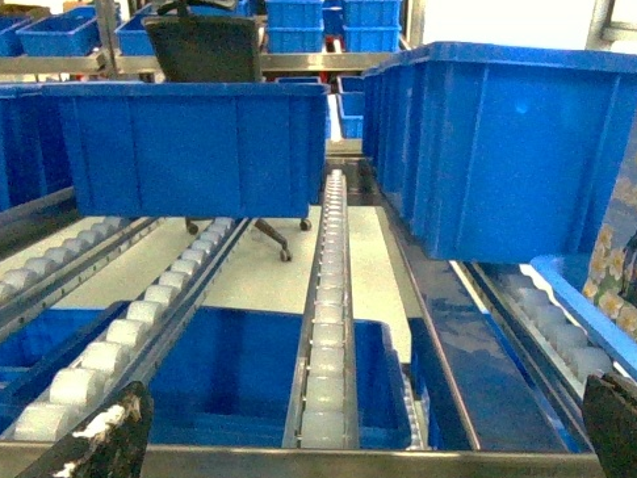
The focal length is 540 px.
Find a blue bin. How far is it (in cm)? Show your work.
Position in the image: (234, 149)
Edges: (68, 149), (323, 151)
Size in pixels = √((323 - 68)² + (151 - 149)²) = 255 px
Actual size ≈ 31.9 cm
Distance from the camera = focal length × actual size / size in pixels = 540 × 31.9 / 255 = 67.6 cm
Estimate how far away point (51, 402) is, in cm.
31.0
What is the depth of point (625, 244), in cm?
33.3
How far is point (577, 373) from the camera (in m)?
0.331
